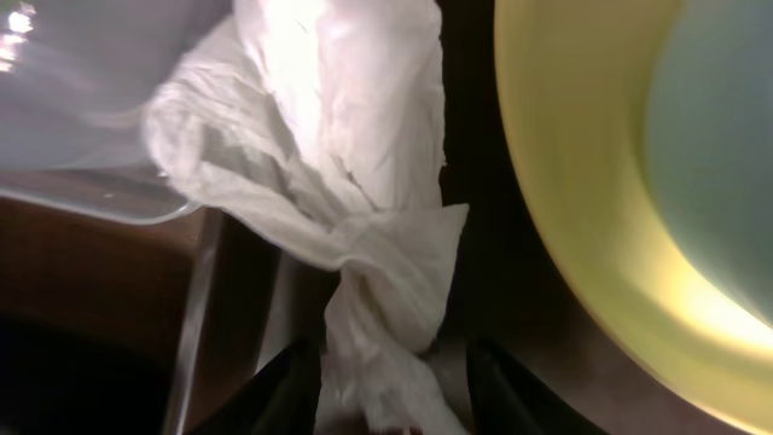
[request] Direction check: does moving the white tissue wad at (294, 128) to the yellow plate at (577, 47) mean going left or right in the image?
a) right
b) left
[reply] a
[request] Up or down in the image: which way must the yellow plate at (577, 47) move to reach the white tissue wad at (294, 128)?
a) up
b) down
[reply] b
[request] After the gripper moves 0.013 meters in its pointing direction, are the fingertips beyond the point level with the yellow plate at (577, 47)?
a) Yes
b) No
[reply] b
